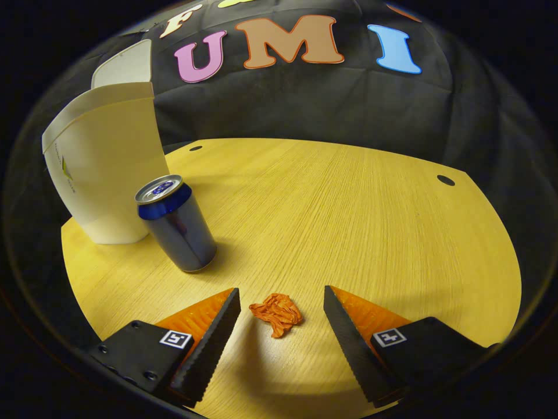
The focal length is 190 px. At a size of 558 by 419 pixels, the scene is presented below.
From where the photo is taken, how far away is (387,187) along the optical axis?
1.080 feet

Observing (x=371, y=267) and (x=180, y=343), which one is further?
(x=371, y=267)

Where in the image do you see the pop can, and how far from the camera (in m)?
(176, 224), 0.155 m

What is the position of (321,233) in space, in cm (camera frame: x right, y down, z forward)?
(5.4, 3.4, 23.5)

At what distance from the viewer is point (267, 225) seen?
10.04 inches

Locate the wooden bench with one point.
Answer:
[354,198]

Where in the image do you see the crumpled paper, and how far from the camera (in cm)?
(276, 312), 14.4 cm

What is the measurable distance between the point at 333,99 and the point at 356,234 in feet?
1.78

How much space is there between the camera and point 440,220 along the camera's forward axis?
235 millimetres

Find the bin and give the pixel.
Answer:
(104, 169)

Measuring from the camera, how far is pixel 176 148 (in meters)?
0.74

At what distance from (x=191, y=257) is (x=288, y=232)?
0.406 ft

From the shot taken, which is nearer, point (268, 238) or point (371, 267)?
point (371, 267)

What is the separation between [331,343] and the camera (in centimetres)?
11.8

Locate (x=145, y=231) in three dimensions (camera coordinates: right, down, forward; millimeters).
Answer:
(-214, 33, 250)

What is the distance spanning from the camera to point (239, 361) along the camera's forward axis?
0.352 feet

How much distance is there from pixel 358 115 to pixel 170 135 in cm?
84.5

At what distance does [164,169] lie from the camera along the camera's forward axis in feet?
0.95

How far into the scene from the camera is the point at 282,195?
31.7cm

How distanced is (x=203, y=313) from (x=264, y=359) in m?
0.08

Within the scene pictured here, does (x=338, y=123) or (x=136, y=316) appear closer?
(x=136, y=316)
